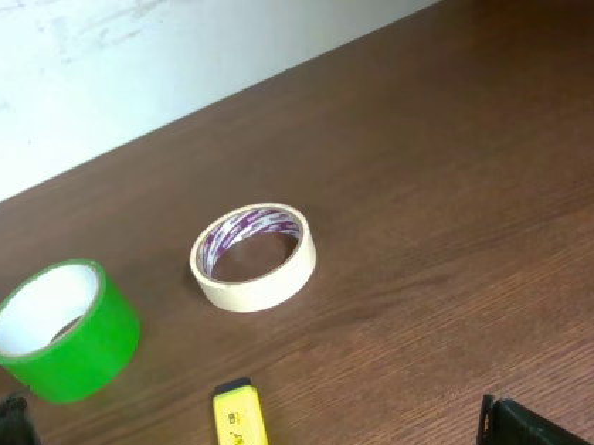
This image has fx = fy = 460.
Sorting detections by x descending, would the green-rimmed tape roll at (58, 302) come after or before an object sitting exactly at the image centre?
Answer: after
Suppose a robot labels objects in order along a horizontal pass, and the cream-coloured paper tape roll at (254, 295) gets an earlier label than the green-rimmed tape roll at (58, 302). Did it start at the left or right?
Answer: right
